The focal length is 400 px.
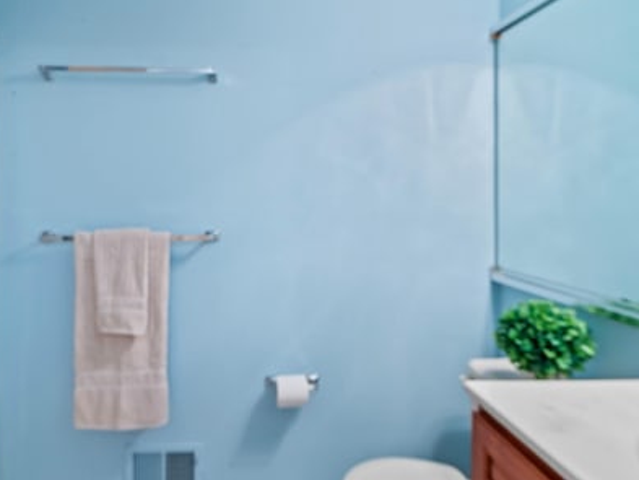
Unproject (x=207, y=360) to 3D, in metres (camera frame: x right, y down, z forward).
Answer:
(-0.43, 0.44, 1.46)

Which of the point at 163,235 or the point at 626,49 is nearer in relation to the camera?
the point at 626,49

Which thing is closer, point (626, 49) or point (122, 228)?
point (626, 49)

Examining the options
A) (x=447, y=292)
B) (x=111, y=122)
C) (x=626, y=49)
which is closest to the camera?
(x=626, y=49)

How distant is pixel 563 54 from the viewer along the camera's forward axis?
1.28 m

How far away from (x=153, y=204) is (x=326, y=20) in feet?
3.04

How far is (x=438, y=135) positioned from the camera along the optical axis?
1.56 metres

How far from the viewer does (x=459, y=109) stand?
5.14ft

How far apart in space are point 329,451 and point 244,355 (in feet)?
1.57

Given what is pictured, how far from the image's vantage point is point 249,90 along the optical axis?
1.39 metres

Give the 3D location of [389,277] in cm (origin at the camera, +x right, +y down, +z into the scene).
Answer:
(24, 13, 158)

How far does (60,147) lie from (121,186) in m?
0.26

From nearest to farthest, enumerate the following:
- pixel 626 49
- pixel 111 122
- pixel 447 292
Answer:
pixel 626 49, pixel 111 122, pixel 447 292

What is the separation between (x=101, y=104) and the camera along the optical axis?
1.28m

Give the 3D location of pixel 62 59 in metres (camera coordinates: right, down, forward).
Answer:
(-0.92, -0.65, 1.24)

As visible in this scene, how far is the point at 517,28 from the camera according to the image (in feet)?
4.75

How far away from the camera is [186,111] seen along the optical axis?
53.1 inches

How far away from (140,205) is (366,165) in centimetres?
85

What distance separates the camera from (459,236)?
5.33ft

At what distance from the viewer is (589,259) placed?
1.26 meters

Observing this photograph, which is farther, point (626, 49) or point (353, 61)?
point (353, 61)

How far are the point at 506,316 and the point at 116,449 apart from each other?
138 centimetres

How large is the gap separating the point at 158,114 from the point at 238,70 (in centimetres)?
33
